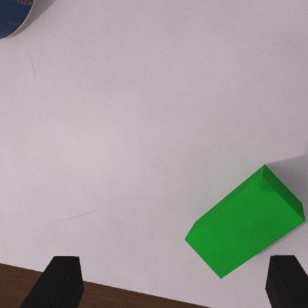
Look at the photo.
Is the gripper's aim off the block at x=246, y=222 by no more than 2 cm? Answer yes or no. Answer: no
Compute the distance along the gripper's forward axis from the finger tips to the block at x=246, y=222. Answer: 0.045 m
